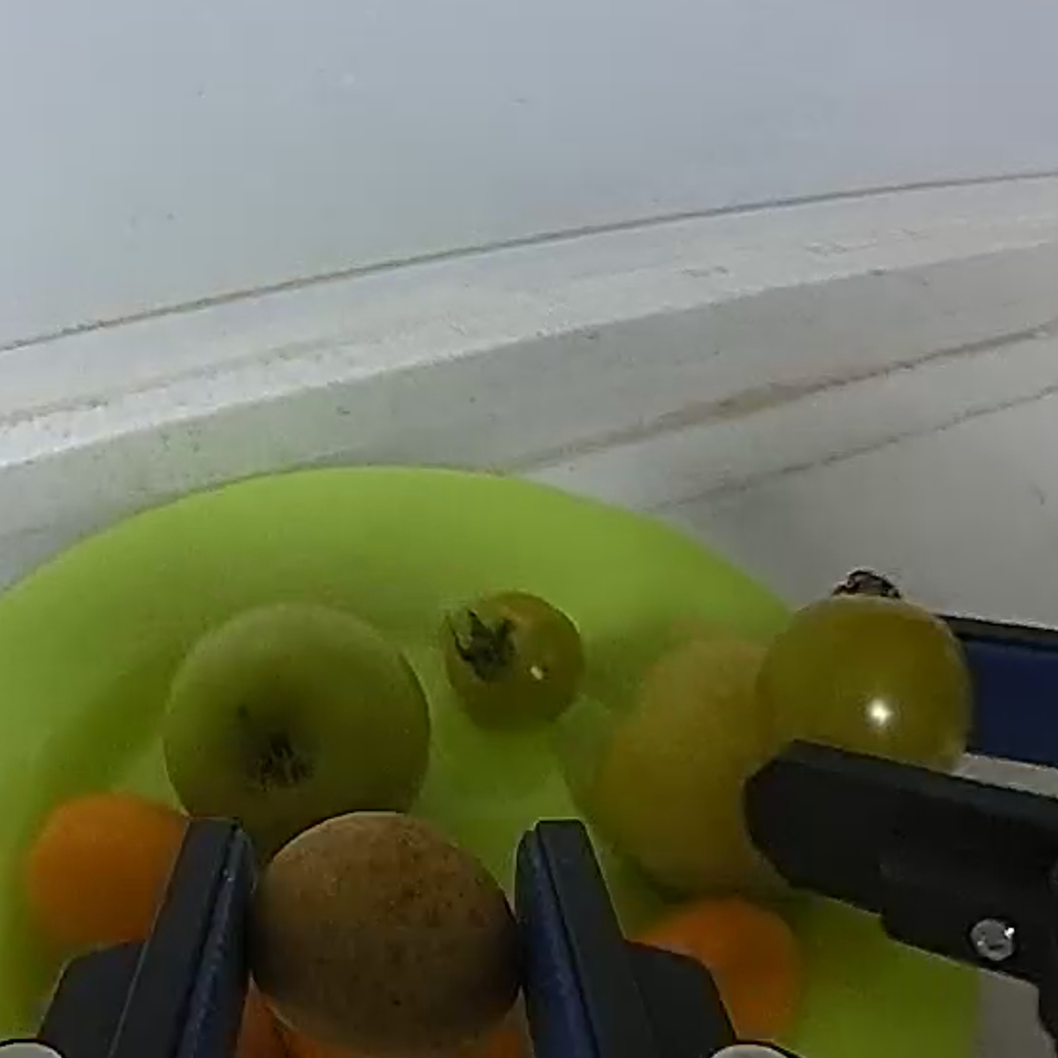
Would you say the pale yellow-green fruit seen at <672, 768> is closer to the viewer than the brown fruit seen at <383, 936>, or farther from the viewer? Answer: farther
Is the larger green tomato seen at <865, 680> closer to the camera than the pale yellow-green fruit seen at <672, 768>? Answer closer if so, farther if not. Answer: closer
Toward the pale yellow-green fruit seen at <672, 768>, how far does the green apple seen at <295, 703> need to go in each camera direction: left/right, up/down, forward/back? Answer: right by 66 millimetres / down by 12 millimetres / back by 1 millimetre
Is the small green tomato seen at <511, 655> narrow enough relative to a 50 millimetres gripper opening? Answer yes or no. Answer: yes
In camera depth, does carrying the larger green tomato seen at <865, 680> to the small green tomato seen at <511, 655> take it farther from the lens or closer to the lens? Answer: farther
